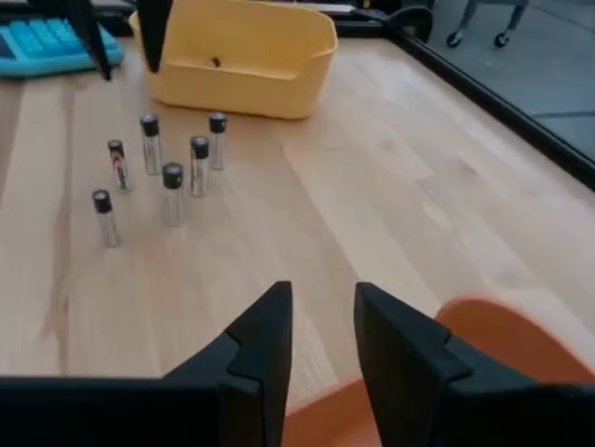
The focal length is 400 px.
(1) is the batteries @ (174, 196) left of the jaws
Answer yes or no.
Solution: yes
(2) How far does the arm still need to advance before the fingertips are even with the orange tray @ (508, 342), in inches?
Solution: 2.1 in more.
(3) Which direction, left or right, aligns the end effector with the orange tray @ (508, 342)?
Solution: My answer: right.
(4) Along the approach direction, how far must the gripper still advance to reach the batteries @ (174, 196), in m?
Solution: 0.169 m in the pointing direction.
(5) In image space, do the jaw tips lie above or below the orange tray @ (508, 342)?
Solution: The jaw tips appear above the orange tray @ (508, 342) in the 2D image.
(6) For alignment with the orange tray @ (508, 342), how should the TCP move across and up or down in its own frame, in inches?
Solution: Go 3.4 in to the right and 2.2 in down.
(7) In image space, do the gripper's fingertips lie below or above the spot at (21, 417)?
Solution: In the image, the gripper's fingertips are above the spot at (21, 417).
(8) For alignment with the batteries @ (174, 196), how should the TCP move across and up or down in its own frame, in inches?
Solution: The alignment correction needed for the batteries @ (174, 196) in the gripper frame is 3.5 in to the left and 0.9 in down.
